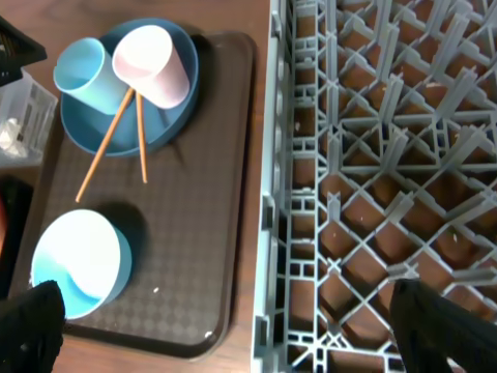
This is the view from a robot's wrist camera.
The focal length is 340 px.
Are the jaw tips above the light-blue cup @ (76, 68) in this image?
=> no
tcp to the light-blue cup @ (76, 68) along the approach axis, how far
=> ~38.6 cm
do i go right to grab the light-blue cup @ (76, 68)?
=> no
